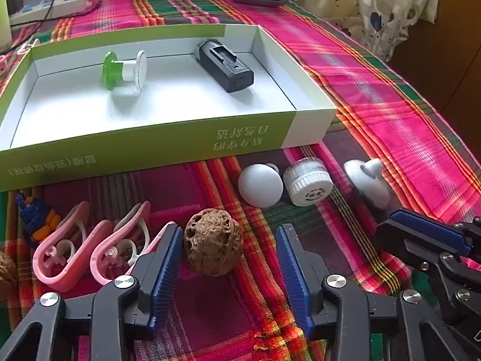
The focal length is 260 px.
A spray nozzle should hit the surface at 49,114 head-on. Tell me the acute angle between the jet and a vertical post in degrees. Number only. 1
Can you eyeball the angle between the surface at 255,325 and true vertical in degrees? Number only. 90
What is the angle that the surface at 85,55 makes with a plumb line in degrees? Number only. 7
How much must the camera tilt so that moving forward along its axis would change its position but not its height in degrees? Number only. 53
